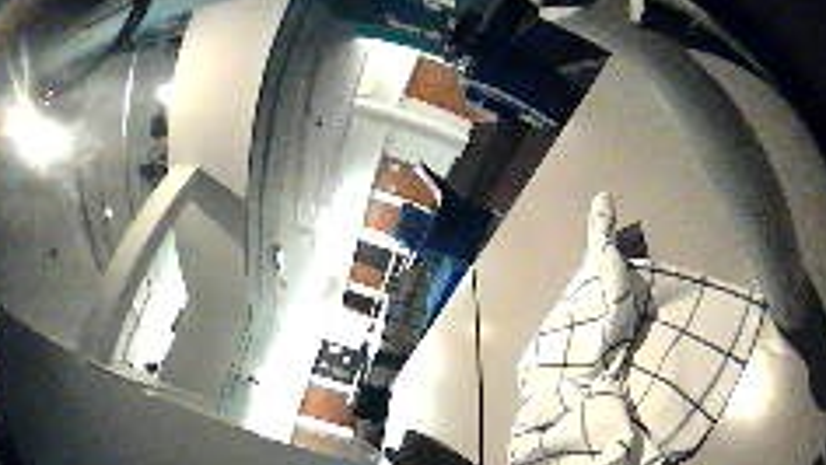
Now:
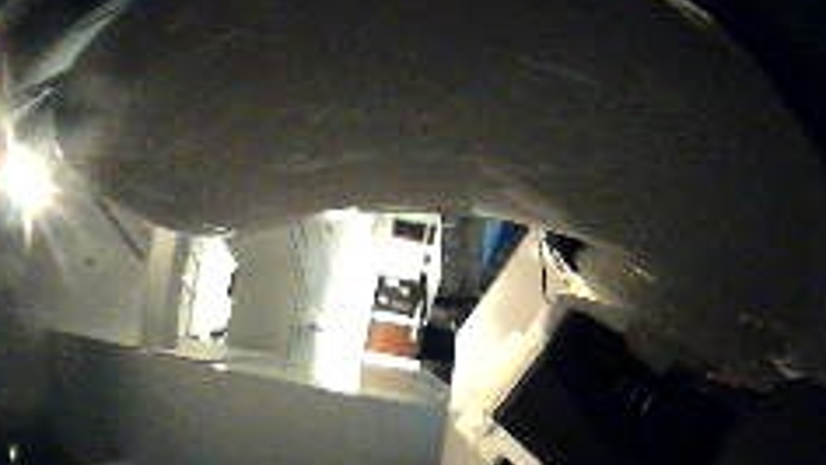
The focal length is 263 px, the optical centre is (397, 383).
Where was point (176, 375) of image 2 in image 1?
[110, 394]
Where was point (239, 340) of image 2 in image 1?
[175, 377]
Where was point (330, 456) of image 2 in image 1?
out of view
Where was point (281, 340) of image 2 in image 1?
[217, 386]
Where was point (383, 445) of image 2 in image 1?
out of view
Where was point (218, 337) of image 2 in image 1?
[153, 370]
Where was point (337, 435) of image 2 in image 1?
out of view
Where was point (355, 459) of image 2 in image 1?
out of view
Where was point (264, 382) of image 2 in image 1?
[192, 419]
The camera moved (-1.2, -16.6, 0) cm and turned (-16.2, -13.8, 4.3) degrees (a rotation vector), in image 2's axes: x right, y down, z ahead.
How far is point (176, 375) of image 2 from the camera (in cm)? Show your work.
Match in image 1: (110, 394)
Lens distortion: too large to triangulate
Depth by eye ≈ 225.5 cm
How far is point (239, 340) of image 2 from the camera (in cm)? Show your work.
Match in image 1: (175, 377)
Lens distortion: too large to triangulate
Depth by eye ≈ 355.8 cm
